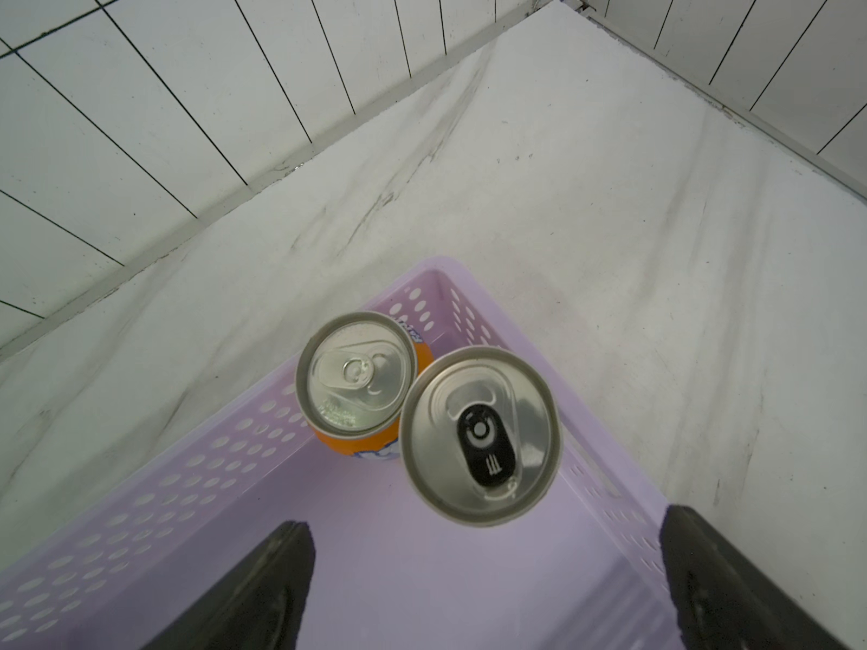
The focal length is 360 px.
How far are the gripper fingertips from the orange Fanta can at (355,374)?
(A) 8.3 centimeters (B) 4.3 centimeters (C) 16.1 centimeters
A

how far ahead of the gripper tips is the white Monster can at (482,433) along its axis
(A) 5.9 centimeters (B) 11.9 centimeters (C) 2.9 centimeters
C

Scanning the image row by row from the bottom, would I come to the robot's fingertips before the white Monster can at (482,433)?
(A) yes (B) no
A

